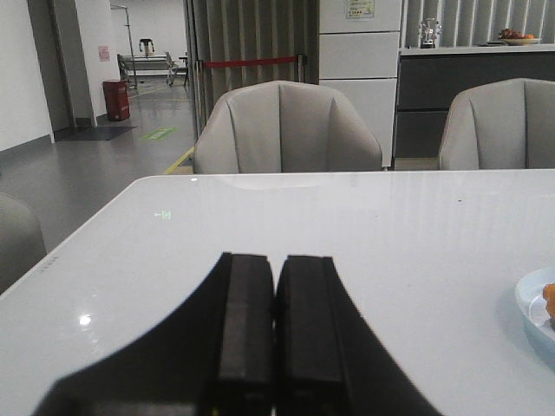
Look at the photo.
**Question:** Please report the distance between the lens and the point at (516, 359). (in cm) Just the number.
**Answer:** 37.2

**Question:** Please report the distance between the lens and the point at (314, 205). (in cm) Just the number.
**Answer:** 73.2

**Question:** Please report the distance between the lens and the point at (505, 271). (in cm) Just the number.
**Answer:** 51.0

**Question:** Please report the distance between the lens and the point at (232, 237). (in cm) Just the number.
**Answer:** 62.3

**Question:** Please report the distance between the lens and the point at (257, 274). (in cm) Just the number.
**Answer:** 10.8

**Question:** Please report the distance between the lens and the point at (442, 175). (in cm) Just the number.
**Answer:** 87.0

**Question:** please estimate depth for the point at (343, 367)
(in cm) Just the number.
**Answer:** 7.4

